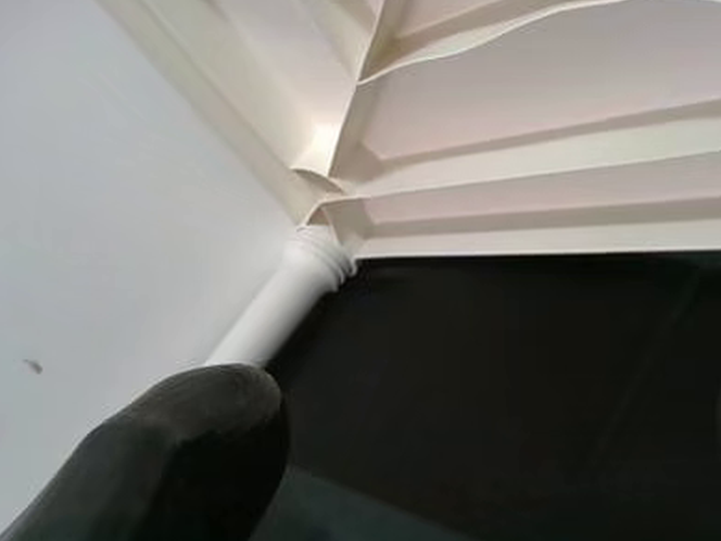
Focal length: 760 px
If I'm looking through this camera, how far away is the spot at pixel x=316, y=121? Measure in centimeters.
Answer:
46.1 cm
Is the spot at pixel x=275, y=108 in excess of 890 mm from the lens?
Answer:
nope
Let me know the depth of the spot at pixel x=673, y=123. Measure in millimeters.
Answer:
295 mm
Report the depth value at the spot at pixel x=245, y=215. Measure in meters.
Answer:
0.567 m
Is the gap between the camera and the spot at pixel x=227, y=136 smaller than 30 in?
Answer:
yep
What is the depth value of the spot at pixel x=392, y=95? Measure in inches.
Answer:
15.5 in
